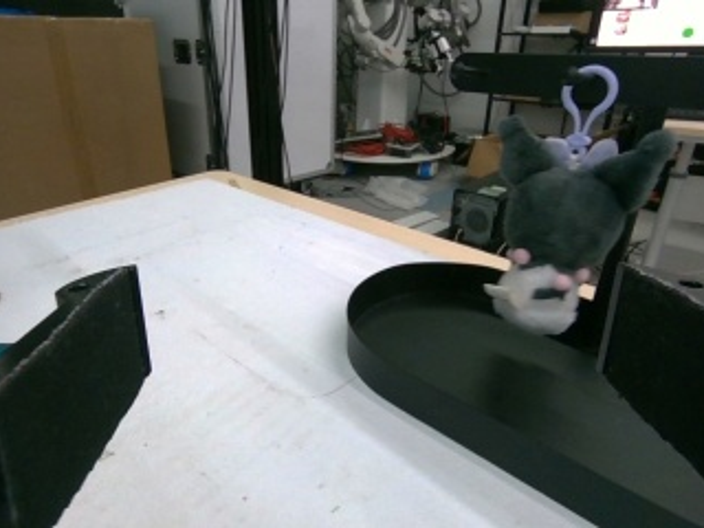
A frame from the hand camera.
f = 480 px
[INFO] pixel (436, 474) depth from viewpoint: 9.9 inches
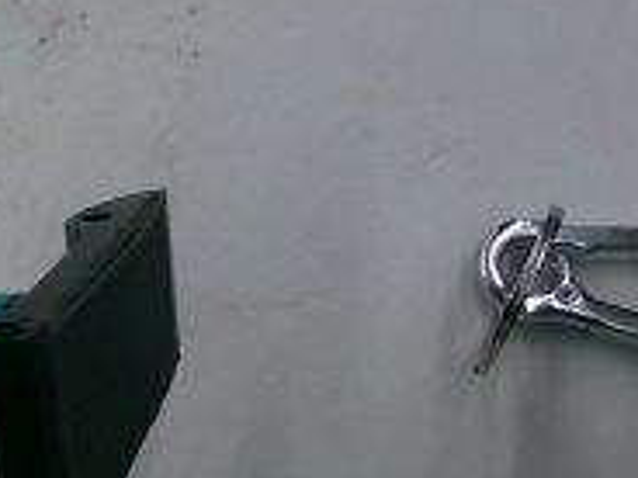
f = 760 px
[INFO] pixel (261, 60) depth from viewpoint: 6.3 inches
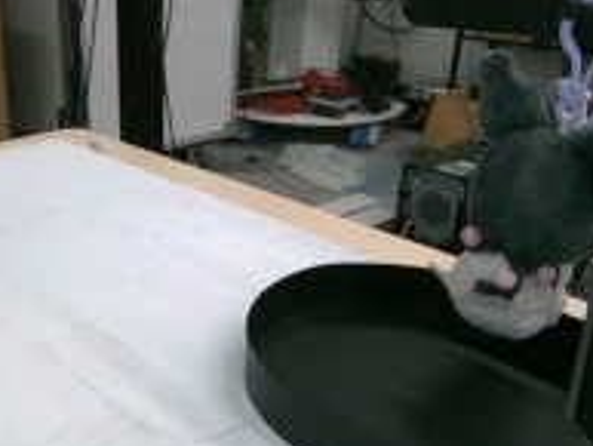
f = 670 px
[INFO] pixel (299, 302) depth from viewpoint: 15.6 inches
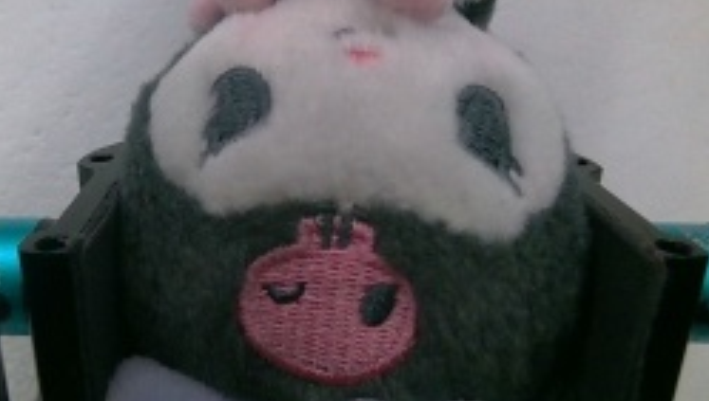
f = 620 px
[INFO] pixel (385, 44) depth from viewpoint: 2.6 inches
